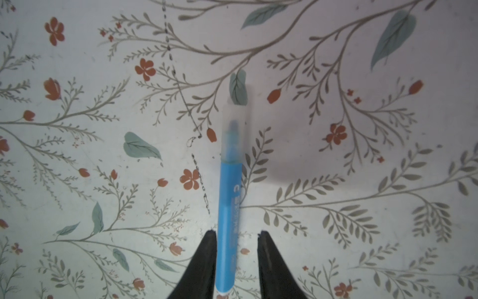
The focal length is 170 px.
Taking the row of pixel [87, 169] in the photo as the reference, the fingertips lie below it.
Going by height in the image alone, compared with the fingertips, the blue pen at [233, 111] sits higher.
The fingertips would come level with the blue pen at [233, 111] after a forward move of 0.052 m.
